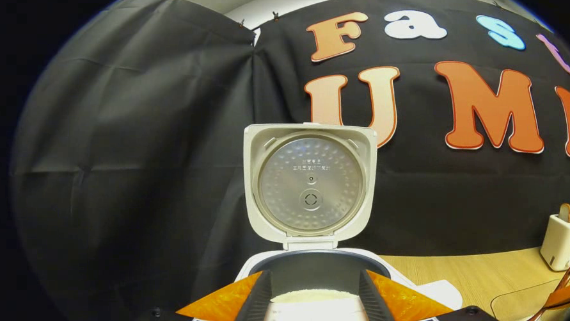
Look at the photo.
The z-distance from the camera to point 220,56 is 88 centimetres.
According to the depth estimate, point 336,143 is 37 centimetres from the camera.
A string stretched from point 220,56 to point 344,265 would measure 109 centimetres.
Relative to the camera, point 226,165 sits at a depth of 82 centimetres.
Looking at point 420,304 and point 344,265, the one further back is point 344,265.
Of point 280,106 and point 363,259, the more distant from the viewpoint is point 280,106.
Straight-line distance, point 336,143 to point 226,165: 56 centimetres.
